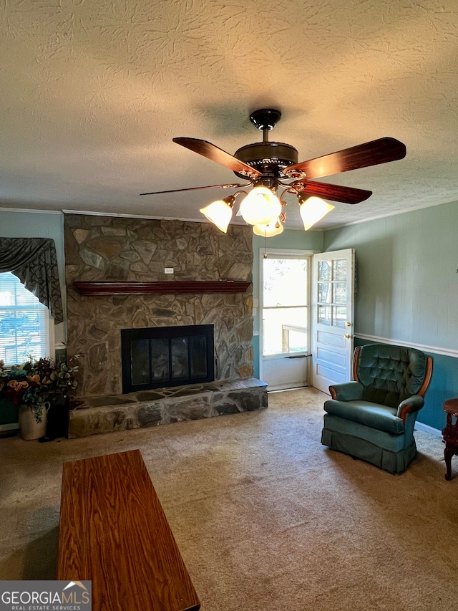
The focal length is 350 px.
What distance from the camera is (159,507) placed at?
6.25 feet

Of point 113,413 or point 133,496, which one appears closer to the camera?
point 133,496

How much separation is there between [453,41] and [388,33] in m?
0.24

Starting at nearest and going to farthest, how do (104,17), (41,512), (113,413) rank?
(104,17), (41,512), (113,413)

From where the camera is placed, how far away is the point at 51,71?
1.35 metres

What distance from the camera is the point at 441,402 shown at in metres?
3.69

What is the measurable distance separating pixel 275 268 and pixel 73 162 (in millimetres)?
3448

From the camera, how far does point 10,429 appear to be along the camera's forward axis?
153 inches

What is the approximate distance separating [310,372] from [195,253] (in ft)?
8.66

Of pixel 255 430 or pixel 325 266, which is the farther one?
pixel 325 266

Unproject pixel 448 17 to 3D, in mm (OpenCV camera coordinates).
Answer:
(680, -891, 1081)

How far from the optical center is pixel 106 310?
13.7ft

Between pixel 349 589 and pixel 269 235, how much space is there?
1969 mm

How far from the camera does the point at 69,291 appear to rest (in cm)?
401

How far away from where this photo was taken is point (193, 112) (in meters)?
1.68

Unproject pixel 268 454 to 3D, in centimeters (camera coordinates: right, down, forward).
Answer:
(38, 141, 330)

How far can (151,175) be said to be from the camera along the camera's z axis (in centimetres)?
263

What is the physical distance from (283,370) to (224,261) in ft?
6.39

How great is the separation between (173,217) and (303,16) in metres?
3.47

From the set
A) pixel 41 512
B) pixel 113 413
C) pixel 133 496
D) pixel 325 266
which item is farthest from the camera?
pixel 325 266

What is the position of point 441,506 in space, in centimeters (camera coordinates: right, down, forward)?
(152, 145, 251)

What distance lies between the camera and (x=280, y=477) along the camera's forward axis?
2.91 meters

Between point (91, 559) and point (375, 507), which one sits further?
point (375, 507)
